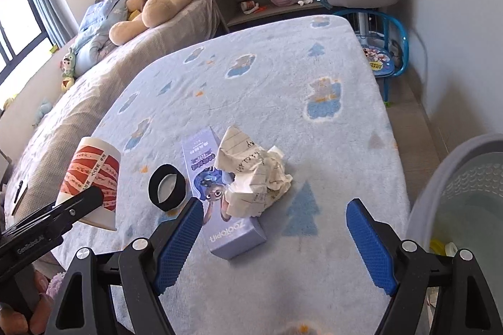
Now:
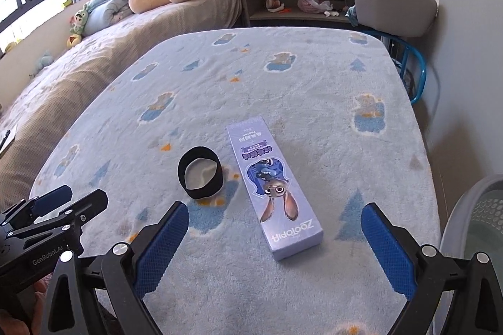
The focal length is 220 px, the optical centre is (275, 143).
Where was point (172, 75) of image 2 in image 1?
[149, 101]
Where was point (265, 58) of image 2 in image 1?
[227, 65]
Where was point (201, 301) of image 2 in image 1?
[172, 300]
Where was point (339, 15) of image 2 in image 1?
[313, 1]
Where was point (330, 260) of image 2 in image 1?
[277, 257]
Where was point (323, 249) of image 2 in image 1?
[270, 246]
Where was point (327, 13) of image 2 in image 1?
[301, 2]
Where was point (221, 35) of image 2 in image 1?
[192, 51]
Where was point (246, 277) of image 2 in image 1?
[204, 276]
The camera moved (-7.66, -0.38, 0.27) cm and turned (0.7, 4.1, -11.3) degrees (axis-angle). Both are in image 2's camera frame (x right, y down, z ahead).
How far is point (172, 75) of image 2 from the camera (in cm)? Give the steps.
Match in image 1: (149, 101)
Lens distortion: too large to triangulate
Estimated depth ≈ 42.2 cm
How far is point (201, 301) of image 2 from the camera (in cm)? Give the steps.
Match in image 1: (172, 300)
Lens distortion: too large to triangulate
Estimated depth ≈ 14.3 cm
